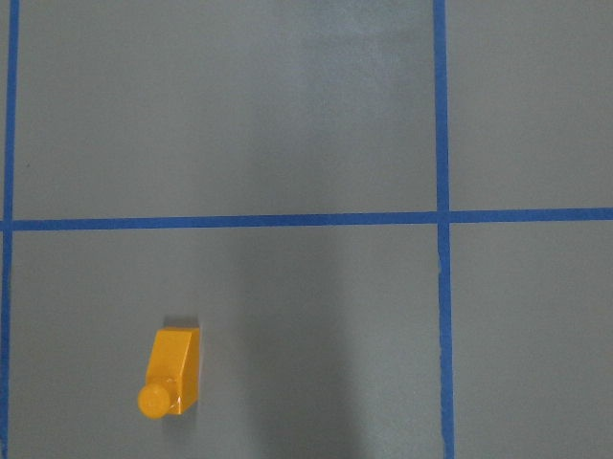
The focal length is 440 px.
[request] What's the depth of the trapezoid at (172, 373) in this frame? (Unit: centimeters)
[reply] 35.7 cm.
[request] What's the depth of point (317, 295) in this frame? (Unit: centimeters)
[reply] 38.2 cm.
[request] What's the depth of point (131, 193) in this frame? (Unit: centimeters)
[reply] 40.6 cm.
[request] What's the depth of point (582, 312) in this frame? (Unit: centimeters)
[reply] 35.5 cm.
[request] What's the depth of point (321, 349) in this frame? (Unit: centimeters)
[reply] 38.0 cm.
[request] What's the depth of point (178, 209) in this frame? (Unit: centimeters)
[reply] 40.0 cm.
